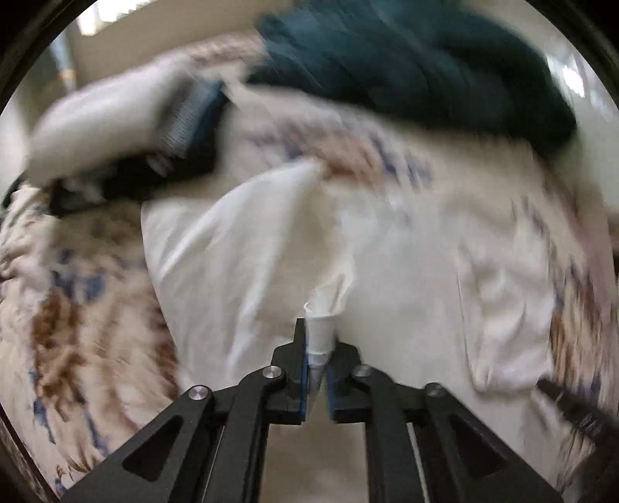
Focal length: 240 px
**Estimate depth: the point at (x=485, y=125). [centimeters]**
28.1 centimeters.

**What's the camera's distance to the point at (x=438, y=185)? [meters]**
0.264 meters.

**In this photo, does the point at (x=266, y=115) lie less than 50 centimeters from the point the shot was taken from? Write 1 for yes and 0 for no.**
1

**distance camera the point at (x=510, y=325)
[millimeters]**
163 millimeters.

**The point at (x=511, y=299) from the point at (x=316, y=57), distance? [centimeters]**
48.4 centimeters.

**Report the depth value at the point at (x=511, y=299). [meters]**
0.179 meters.

